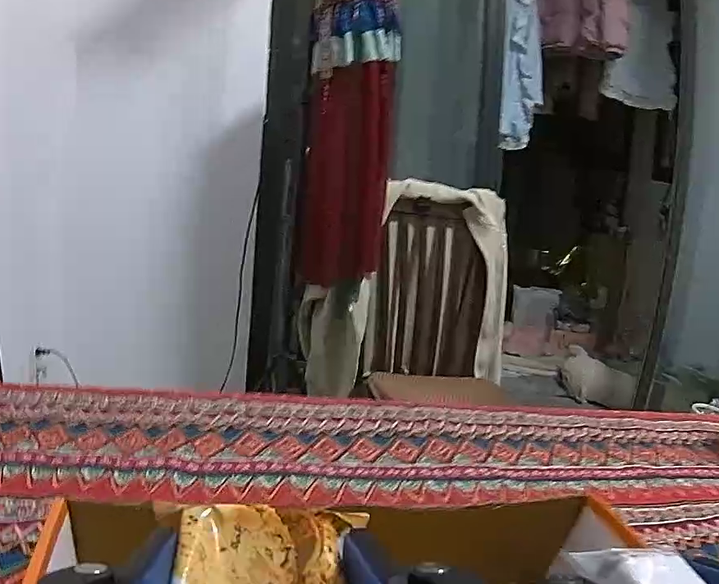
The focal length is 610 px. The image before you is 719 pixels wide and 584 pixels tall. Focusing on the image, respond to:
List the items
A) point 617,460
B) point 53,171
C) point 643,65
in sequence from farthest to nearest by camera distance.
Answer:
point 643,65 → point 53,171 → point 617,460

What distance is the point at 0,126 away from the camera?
3.755ft

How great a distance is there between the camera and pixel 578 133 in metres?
3.700

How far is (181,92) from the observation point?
1.760 m

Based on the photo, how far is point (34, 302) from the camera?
1.447 meters

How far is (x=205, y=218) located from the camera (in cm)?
185.8

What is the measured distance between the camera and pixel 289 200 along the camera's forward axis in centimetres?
173.1

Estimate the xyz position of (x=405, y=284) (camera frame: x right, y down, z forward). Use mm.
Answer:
(126, -23, 1671)

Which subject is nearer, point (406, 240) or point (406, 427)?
point (406, 427)

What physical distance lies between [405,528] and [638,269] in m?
3.785

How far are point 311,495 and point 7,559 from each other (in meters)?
0.235

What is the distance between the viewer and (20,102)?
1.241 m

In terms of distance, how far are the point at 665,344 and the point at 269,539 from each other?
2.671 metres

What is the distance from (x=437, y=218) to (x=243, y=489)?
1.313 meters

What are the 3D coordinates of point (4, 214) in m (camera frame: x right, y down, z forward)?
(-0.789, -0.203, 1.220)

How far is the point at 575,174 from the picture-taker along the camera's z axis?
3788mm

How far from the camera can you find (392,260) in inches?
65.09

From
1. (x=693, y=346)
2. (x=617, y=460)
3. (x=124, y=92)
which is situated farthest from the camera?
(x=693, y=346)

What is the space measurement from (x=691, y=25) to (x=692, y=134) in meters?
0.473

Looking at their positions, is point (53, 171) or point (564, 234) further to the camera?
point (564, 234)

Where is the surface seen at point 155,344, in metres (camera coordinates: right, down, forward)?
(-0.649, 0.161, 1.882)

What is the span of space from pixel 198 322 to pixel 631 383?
79.98 inches

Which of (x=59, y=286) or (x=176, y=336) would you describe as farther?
(x=176, y=336)
